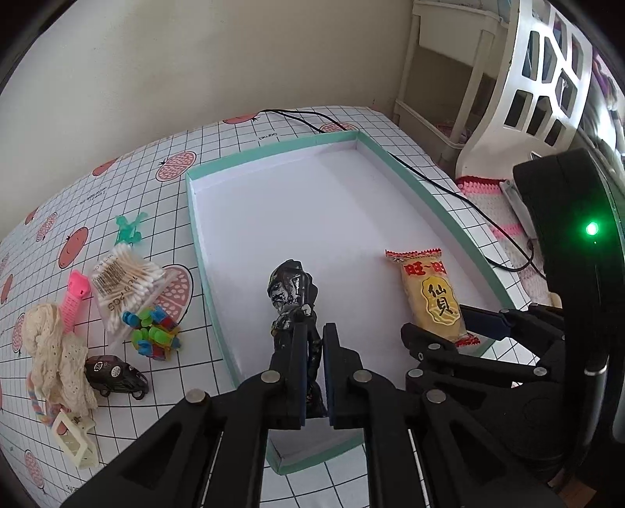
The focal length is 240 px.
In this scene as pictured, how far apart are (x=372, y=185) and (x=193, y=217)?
0.651ft

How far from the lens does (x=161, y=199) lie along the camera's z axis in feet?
0.824

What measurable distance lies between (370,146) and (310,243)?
0.167 m

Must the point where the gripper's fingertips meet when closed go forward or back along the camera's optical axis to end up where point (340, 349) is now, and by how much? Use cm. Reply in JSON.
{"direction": "back", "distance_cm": 3.2}

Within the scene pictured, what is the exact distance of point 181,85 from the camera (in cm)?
30.7

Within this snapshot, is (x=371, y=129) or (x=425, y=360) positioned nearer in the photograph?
(x=425, y=360)

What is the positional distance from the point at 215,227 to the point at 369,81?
0.471 meters

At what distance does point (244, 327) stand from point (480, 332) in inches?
7.02

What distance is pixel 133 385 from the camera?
0.127 metres

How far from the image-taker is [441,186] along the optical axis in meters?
0.279

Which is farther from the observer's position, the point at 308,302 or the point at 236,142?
the point at 236,142

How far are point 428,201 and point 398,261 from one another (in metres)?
0.089

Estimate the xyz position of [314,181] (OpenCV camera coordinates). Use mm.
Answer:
(4, -99, 262)

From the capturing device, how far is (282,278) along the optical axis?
0.154 metres

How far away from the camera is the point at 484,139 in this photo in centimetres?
23.0

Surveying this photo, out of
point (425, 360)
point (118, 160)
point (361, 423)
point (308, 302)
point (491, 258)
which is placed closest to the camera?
point (361, 423)

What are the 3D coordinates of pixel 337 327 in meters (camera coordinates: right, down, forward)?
(0.020, 0.045, 0.178)

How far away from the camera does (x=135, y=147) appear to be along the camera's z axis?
14.44 inches

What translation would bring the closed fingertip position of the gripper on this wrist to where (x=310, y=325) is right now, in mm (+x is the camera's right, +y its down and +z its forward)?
(0, -3, 3)

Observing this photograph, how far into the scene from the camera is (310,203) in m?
0.243

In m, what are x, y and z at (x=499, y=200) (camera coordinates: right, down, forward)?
(0.305, -0.110, 0.288)

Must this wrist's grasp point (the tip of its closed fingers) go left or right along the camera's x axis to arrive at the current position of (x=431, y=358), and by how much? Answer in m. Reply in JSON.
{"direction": "right", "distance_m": 0.061}

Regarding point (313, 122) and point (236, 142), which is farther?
point (313, 122)

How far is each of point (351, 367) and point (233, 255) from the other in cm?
15.6

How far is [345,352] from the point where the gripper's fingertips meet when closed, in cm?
3.7

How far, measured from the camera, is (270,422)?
67 millimetres

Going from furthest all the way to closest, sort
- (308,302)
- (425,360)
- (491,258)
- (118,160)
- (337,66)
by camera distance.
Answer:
(337,66)
(118,160)
(491,258)
(308,302)
(425,360)
